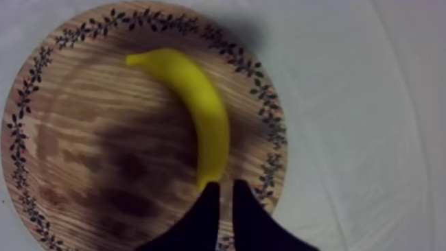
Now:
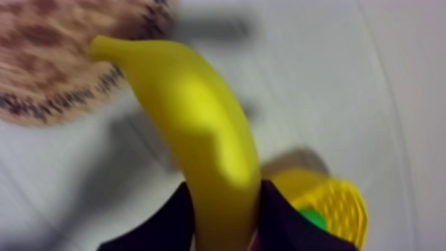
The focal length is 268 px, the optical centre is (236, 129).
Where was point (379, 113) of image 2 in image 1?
[419, 242]
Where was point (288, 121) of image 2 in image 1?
out of view
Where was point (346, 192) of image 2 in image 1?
out of view
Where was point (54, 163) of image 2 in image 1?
out of view
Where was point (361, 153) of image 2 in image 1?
out of view
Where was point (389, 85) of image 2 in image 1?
[431, 217]
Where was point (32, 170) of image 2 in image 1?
out of view
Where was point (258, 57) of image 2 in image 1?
[341, 224]
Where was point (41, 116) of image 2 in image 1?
out of view
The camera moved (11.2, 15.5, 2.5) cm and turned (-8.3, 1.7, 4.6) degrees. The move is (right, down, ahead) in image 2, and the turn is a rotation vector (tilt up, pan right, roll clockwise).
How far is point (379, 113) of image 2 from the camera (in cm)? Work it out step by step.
Match in image 1: (419, 242)
Lens distortion: too large to triangulate
Estimated depth ≈ 39.8 cm
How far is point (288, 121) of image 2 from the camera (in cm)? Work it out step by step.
Match in image 1: out of view, so can't triangulate
Estimated depth ≈ 34.3 cm
